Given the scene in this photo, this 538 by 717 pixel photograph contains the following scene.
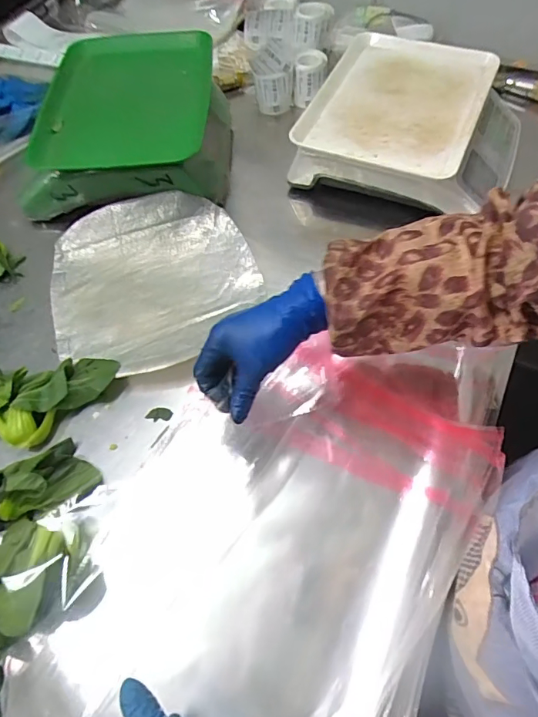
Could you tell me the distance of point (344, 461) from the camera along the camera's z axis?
458 mm

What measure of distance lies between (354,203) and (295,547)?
46.3 centimetres

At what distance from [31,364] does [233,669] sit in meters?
0.389

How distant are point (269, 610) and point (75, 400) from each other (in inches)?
11.26

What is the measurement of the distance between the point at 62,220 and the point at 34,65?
1.383ft

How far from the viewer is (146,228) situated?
1.984 ft

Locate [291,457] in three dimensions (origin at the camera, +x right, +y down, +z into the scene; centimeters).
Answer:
(2.4, 10.3, 47.3)

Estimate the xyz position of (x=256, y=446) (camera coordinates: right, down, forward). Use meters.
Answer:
(-0.013, 0.092, 0.477)

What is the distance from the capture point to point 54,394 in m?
0.483

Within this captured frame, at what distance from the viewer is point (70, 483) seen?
44.5 centimetres

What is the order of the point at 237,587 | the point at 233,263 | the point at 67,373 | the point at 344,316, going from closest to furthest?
the point at 344,316 < the point at 237,587 < the point at 67,373 < the point at 233,263

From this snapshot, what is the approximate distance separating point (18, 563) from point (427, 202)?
60.6 cm

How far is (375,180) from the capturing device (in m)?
0.593

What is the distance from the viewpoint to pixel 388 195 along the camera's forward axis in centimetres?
61.5

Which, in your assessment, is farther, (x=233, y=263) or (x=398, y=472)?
(x=233, y=263)

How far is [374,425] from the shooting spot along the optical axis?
1.572 feet

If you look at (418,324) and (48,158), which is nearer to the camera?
(418,324)

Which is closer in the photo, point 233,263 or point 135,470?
point 135,470

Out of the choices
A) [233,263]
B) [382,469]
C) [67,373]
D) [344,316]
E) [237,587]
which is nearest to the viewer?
[344,316]

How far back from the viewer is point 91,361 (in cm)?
52.7

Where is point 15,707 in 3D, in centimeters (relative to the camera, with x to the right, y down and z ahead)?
(-19.5, 26.8, 35.0)

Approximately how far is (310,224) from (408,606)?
501 millimetres

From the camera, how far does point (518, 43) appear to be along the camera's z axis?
76.3cm
